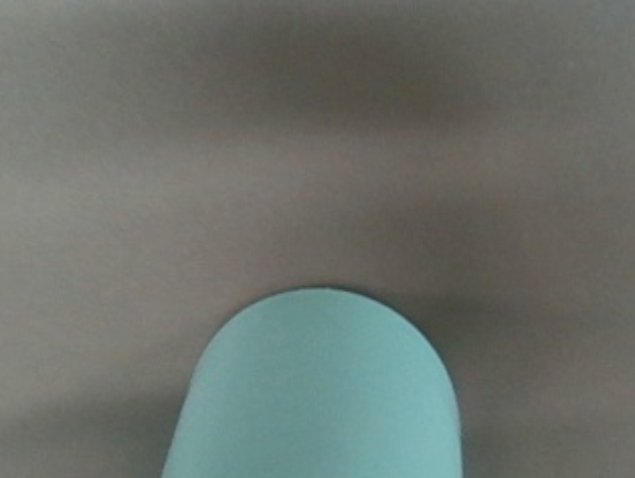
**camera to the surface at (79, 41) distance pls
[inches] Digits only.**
6

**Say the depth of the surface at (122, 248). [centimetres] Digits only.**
18

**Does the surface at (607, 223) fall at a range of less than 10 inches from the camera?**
yep

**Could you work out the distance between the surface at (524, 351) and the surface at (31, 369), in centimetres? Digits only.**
12

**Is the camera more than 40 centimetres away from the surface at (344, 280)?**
nope

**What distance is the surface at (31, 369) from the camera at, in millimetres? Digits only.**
188

